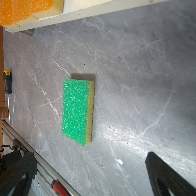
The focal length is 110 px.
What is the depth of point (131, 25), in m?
0.16
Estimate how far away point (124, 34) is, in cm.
16.5
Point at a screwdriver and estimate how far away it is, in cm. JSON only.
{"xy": [7, 81], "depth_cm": 47.5}
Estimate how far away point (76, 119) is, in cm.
21.4
